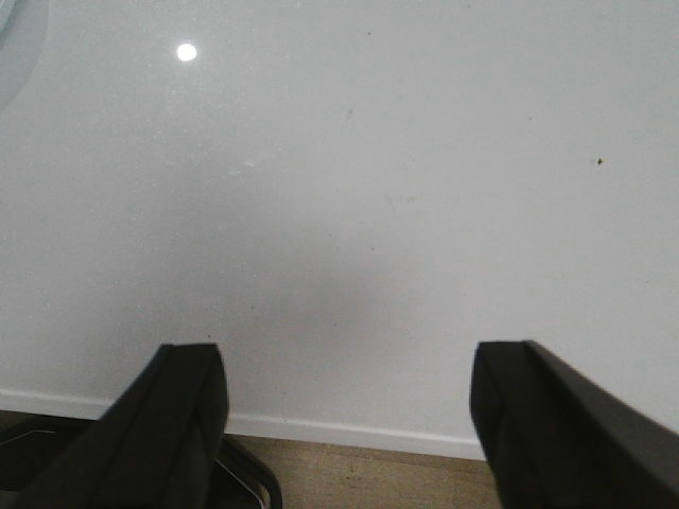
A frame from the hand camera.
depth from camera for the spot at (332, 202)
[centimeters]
29.2
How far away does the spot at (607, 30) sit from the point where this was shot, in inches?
13.1
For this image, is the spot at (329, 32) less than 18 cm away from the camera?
no
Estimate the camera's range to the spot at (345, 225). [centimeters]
29.0
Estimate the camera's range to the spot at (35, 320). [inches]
10.5
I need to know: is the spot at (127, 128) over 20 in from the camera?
no
